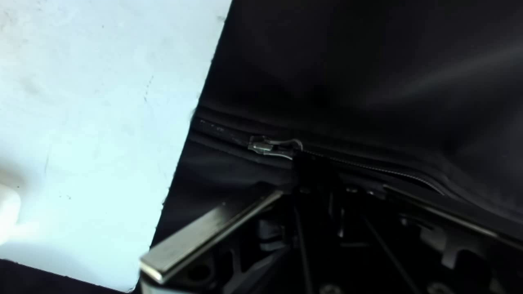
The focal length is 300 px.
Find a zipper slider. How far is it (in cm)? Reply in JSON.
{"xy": [269, 147], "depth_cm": 18.3}
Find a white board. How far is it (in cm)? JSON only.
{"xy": [106, 59], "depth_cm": 15.4}
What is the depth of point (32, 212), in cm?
19.1
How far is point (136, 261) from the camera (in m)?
0.211
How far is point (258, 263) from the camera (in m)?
0.117
